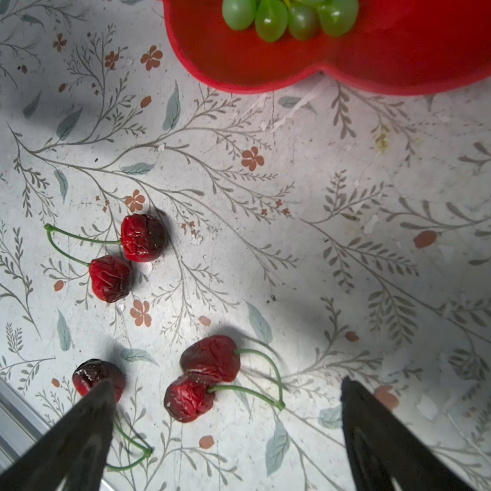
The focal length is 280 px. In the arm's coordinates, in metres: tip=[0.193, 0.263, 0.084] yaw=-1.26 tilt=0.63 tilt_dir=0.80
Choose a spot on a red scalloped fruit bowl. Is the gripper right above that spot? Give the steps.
Red scalloped fruit bowl: at (417, 46)
Where the gripper would land: (267, 339)
Offset right in the picture ≈ 0.077 m
Offset up in the picture ≈ 0.136 m
Picture right, in the arm's axes = (cos(yaw), sin(yaw)) = (cos(-1.26), sin(-1.26)) = (0.306, -0.952)
Picture up, in the arm's axes = (-sin(yaw), cos(yaw)) = (0.952, 0.306)
Move = offset right × picture right + offset up × picture up = 0.077 × (0.306, -0.952) + 0.136 × (0.952, 0.306) = (0.153, -0.032) m
Goal = tip + move = (0.193, 0.263) + (0.153, -0.032) = (0.346, 0.231) m
Length of the move = √(0.153² + (-0.032)²) = 0.156 m
Lined up (within 0.02 m)? 0.156 ≥ 0.02, so no
